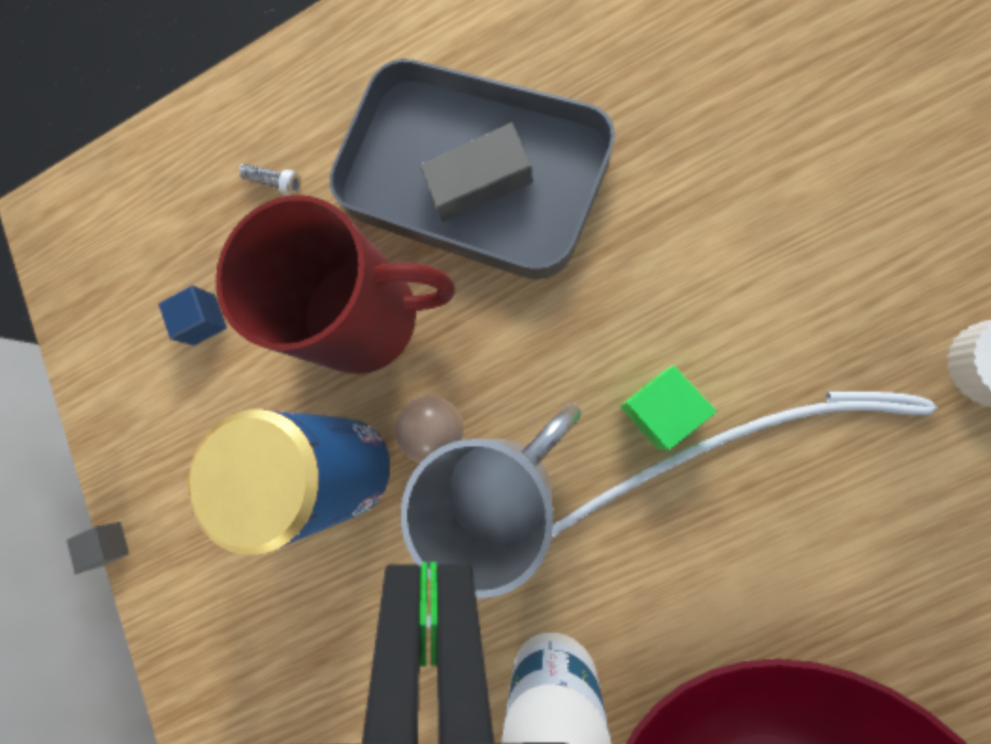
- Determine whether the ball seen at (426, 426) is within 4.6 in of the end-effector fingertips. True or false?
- false
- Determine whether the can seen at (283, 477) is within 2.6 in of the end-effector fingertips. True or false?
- false
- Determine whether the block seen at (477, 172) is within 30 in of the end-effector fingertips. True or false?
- true
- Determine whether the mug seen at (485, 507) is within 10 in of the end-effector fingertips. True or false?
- true
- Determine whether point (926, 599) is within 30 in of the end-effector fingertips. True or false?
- true
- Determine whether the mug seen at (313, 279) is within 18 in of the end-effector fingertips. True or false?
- true
